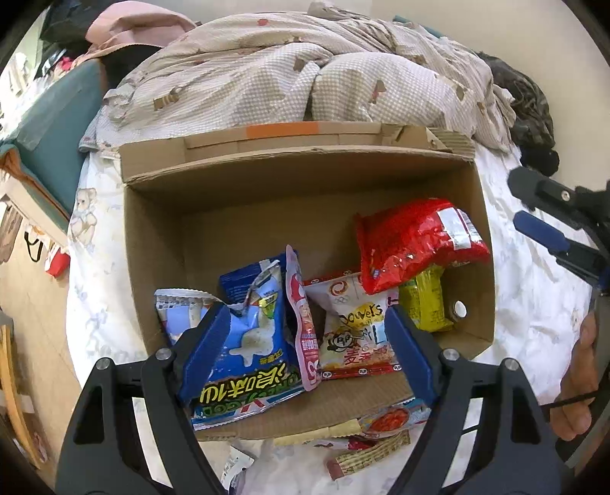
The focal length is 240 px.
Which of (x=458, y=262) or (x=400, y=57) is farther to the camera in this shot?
(x=400, y=57)

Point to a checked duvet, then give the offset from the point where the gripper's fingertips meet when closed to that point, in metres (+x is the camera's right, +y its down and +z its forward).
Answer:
(305, 76), offset (-0.002, -0.325, 0.201)

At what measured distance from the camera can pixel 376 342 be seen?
16.8 centimetres

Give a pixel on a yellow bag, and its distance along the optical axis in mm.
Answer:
[423,301], 200 mm

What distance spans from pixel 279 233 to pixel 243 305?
10.2 centimetres

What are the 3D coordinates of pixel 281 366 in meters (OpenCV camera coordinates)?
(-0.016, 0.080, 0.139)

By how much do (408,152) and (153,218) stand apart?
19.2 centimetres

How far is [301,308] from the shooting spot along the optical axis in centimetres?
17.0

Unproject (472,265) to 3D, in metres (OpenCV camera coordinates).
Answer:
(0.164, 0.021, 0.191)

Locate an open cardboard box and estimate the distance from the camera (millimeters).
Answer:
(160, 213), 159 millimeters

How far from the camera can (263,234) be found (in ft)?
0.738

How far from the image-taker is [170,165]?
0.652 ft

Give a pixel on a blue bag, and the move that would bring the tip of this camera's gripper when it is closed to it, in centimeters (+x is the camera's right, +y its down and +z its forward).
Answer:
[244,343], offset (-3.7, 2.4, -0.3)

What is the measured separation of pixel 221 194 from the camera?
7.03 inches

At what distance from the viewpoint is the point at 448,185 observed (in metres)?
0.205

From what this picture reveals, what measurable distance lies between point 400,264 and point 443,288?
0.126 m

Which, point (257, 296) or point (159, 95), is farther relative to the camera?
point (159, 95)

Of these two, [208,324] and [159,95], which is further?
[159,95]

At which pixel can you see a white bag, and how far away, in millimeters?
(355, 335), 191 millimeters

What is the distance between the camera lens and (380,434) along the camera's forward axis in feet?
0.497

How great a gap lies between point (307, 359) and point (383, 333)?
0.209 feet

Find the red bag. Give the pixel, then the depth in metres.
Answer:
(416, 240), 0.160 metres

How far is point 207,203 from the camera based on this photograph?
19.3 cm
